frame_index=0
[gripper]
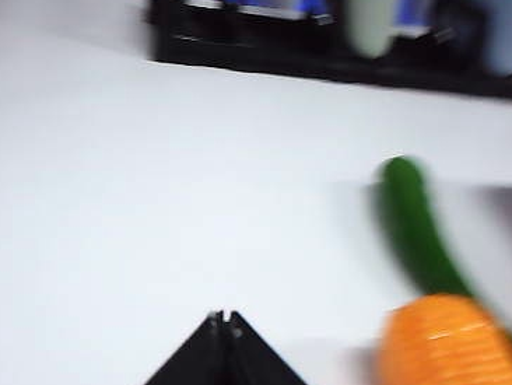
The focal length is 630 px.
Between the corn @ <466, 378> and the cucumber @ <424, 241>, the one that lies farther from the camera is the cucumber.
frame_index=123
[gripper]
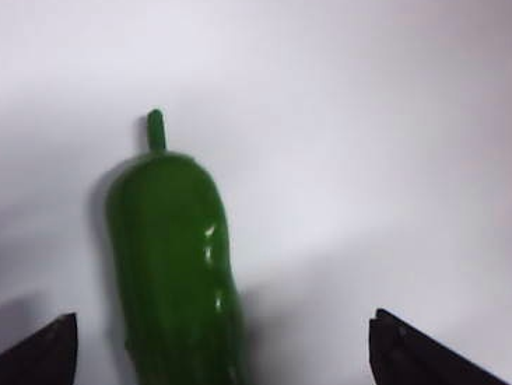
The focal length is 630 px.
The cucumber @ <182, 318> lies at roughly 6.4 inches from the camera.
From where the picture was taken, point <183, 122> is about 8.2 inches away.
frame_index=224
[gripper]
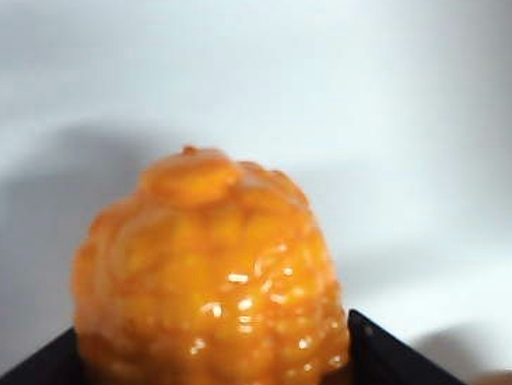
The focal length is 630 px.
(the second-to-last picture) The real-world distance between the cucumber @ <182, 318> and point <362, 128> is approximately 3.8 inches.
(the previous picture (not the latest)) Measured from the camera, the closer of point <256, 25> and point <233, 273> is point <233, 273>.
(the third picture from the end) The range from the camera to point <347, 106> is 21.9 inches.
